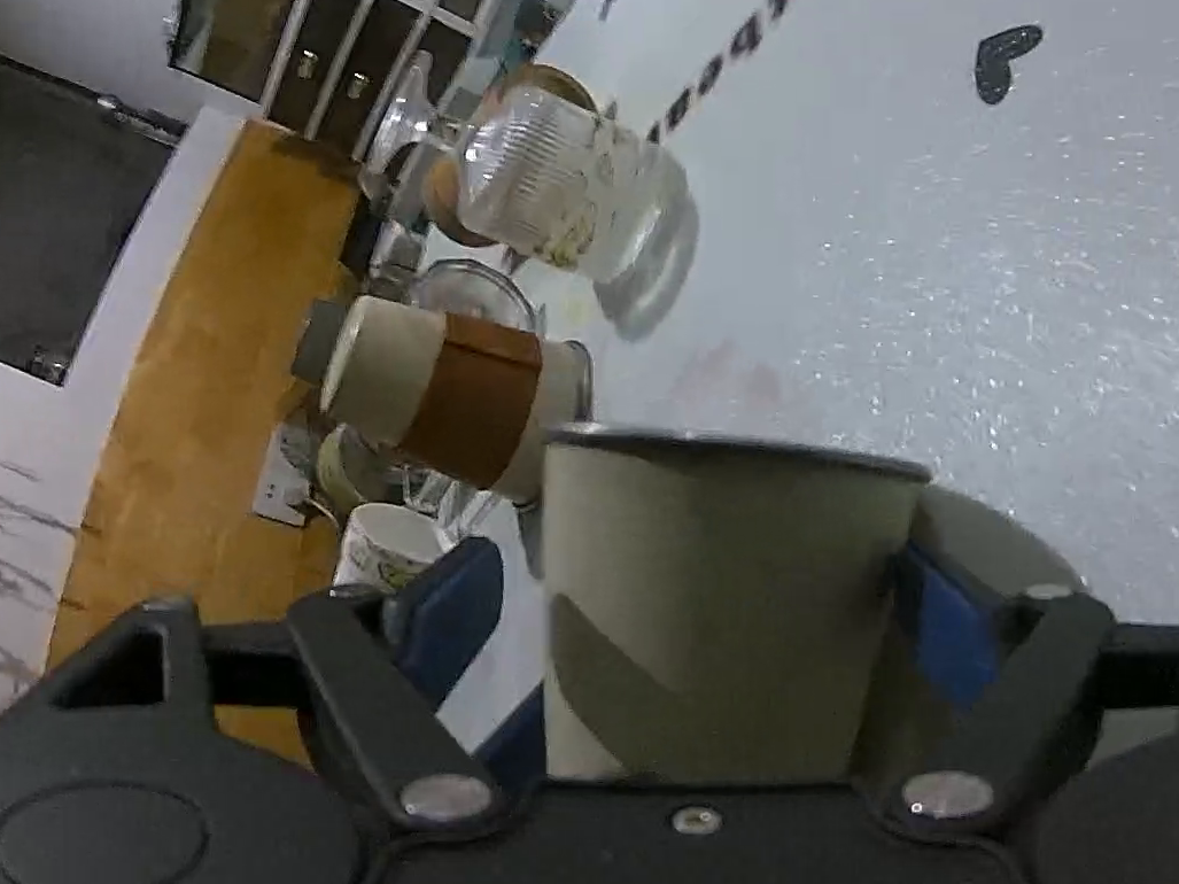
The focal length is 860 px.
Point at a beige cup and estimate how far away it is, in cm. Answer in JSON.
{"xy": [714, 576], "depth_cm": 11.4}
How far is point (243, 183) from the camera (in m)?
1.466
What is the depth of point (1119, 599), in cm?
13.1
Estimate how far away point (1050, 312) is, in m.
0.168
